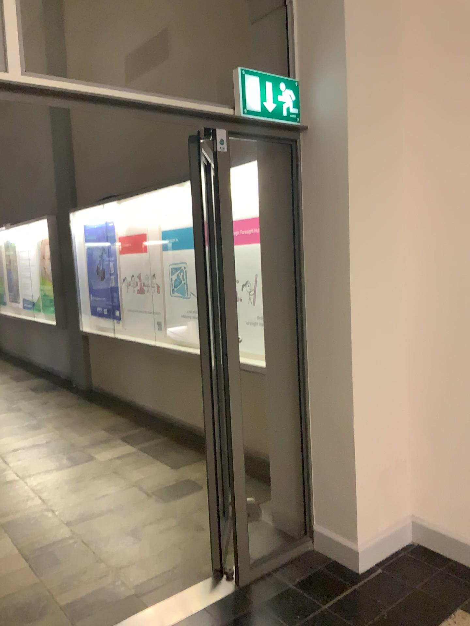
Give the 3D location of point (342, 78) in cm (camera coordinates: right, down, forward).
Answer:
(49, -103, 236)

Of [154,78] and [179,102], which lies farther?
[154,78]

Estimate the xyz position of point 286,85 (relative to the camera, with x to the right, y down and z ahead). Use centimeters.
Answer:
(25, -103, 245)

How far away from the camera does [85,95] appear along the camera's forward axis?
6.28 ft

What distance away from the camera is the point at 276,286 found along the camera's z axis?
2832 millimetres

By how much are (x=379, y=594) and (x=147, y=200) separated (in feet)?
11.6

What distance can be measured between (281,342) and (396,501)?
1022 millimetres

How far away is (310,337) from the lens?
8.67 ft

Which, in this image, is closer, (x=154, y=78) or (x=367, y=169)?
(x=367, y=169)

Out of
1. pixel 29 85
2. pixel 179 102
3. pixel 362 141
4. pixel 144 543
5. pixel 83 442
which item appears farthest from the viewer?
pixel 83 442

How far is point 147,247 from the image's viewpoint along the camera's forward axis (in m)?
4.86

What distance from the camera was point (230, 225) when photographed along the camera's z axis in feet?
8.66

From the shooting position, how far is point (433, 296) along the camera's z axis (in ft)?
8.44

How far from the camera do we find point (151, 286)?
4.88 m

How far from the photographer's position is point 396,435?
271cm

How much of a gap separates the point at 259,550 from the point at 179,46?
3.81 m

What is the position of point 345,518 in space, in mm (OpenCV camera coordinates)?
(551, 1053, 2590)

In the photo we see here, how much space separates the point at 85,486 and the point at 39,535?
0.64 metres

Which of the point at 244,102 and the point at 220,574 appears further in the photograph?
the point at 220,574

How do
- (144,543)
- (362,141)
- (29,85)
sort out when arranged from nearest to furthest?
(29,85), (362,141), (144,543)

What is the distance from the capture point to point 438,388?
261 centimetres

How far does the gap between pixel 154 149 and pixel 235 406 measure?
3102mm

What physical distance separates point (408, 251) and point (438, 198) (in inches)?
11.3
